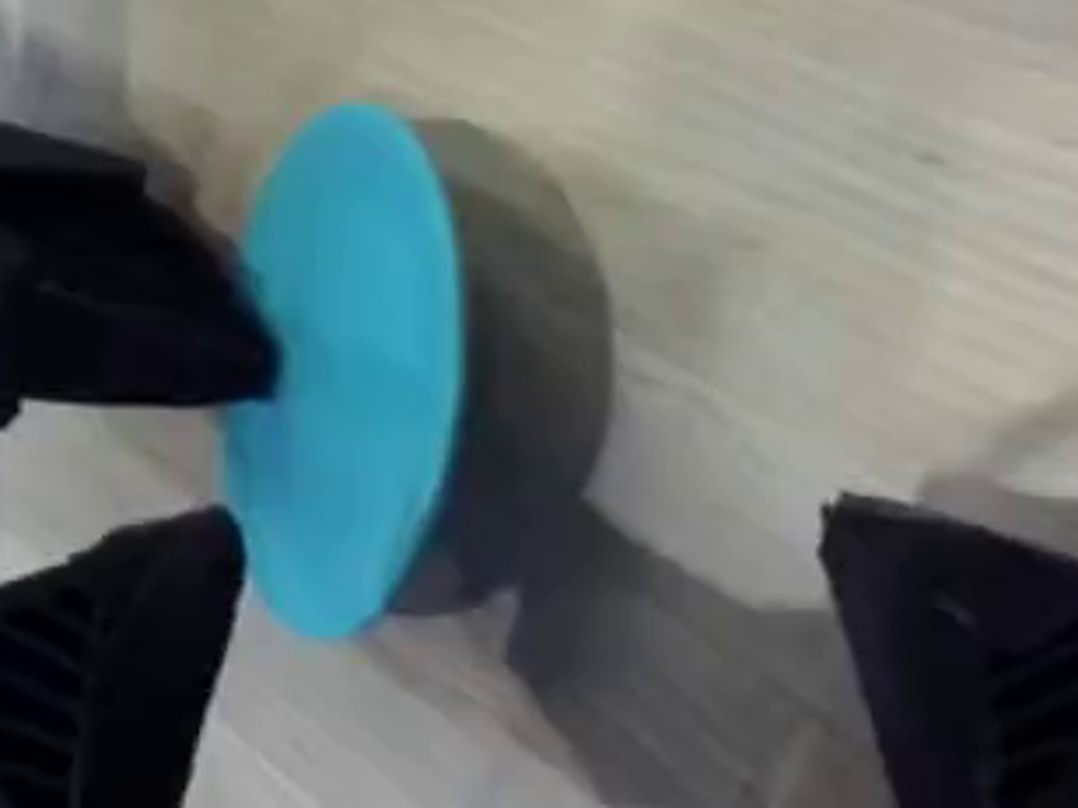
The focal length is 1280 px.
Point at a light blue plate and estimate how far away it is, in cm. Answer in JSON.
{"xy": [341, 449], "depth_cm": 27.9}
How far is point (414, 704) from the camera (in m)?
0.30
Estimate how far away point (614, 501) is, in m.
0.27
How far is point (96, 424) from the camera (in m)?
0.35
